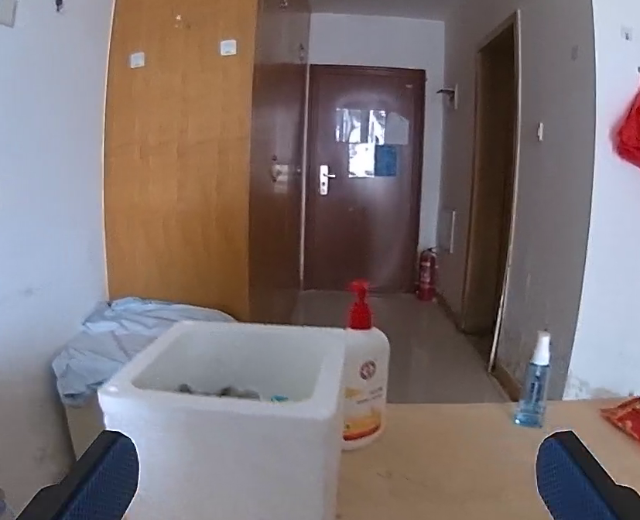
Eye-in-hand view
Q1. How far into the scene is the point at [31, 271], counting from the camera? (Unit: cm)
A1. It's roughly 125.3 centimetres from the lens.

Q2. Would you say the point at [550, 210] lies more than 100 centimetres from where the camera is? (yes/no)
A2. yes

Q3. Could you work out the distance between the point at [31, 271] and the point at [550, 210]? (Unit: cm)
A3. The distance is about 202.6 centimetres.

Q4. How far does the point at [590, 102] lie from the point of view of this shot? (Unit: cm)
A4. About 154.8 centimetres from the camera.

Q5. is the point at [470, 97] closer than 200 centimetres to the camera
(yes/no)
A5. no

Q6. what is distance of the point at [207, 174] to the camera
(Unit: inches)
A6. Its depth is about 67.3 inches.

